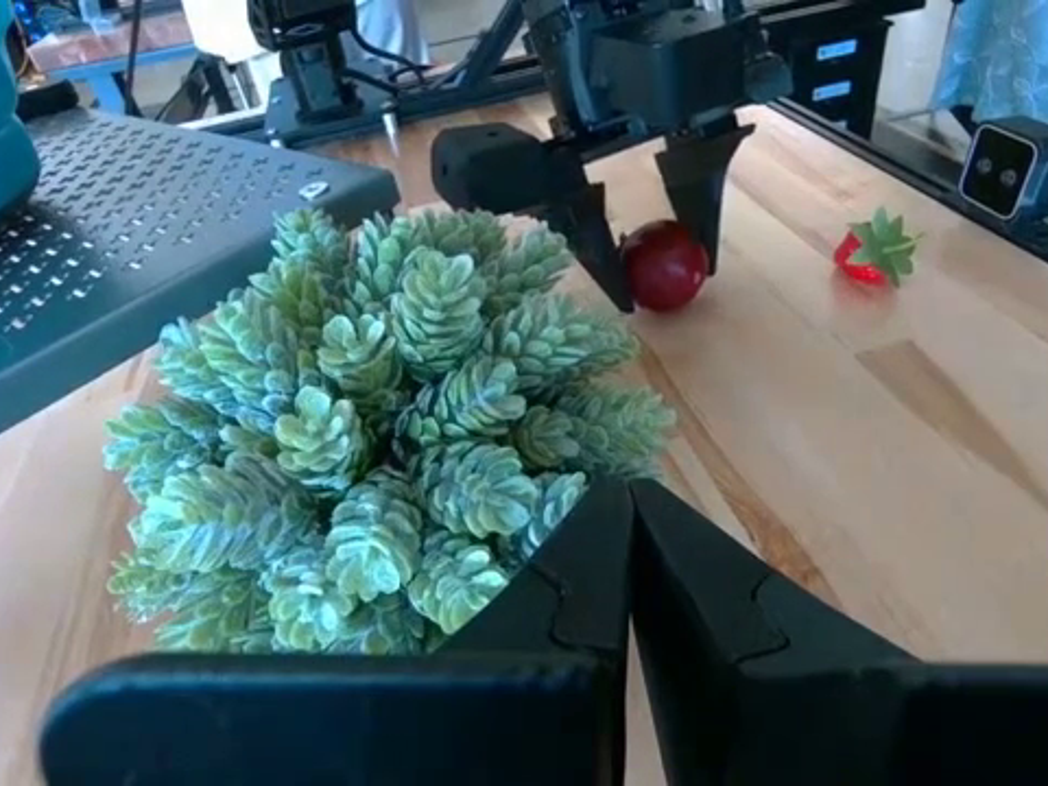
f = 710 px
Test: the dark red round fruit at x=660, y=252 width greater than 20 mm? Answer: yes
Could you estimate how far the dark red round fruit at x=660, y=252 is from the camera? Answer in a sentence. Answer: Looking through the camera, the dark red round fruit at x=660, y=252 is about 38.0 cm away.
